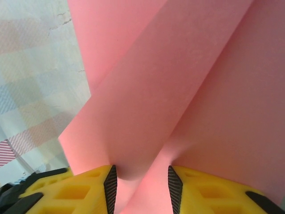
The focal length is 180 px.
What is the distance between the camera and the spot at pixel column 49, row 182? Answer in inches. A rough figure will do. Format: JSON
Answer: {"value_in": 6}
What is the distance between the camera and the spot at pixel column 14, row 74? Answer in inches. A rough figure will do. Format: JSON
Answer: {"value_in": 8}
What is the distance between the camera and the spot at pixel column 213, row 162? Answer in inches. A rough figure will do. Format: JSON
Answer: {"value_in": 3}
